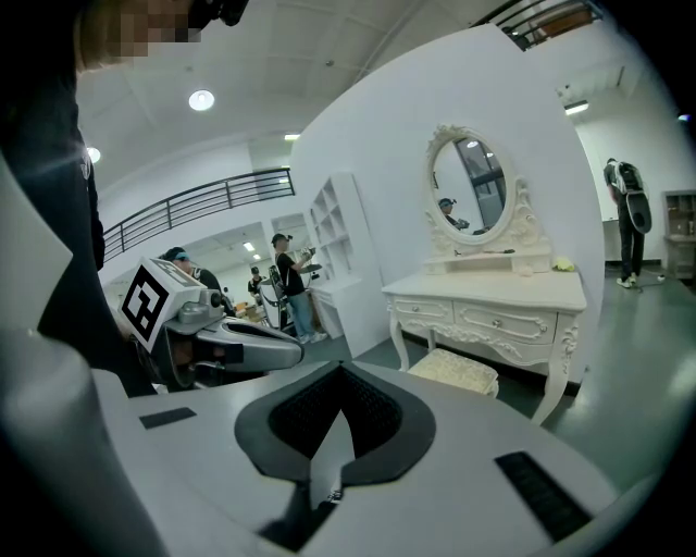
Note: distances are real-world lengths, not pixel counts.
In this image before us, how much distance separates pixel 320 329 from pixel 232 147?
5.016 m

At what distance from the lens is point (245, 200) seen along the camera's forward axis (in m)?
3.276

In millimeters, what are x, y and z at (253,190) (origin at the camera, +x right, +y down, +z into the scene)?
(-2229, -2139, 3356)

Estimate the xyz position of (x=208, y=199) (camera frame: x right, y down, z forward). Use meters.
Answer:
(-3.148, -1.828, 2.855)

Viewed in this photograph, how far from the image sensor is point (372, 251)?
1660mm

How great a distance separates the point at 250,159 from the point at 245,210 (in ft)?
5.493

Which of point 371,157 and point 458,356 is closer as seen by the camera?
point 458,356

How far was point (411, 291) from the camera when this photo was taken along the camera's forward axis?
2.692ft

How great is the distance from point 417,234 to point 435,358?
0.849m

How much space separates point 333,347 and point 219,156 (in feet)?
16.929

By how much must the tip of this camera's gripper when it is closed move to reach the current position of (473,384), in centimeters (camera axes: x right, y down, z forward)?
(50.5, 35.8, 37.8)

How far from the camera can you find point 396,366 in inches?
52.15

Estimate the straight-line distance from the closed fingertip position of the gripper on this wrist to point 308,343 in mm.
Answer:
2415

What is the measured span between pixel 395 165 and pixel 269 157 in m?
4.288

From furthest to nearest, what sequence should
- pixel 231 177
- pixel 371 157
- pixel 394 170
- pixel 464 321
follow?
pixel 231 177
pixel 371 157
pixel 394 170
pixel 464 321

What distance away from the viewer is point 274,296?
101.35 inches

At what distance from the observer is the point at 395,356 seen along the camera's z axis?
146.2cm

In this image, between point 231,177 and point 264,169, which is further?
point 264,169

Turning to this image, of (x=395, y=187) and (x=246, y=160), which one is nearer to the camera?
(x=395, y=187)

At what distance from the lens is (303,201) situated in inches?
122.98

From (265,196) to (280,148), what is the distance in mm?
1634

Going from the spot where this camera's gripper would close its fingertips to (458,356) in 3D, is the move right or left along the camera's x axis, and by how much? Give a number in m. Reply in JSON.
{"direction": "right", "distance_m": 0.549}

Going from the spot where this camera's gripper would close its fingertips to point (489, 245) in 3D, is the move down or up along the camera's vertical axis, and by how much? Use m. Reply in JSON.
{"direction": "up", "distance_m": 0.236}

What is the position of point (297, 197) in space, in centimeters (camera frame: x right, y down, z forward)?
(-116.9, -195.4, 356.3)

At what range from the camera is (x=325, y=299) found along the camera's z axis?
174.4cm

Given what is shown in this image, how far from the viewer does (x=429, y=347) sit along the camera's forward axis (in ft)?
4.197

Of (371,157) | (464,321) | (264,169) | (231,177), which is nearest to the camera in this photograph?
(464,321)
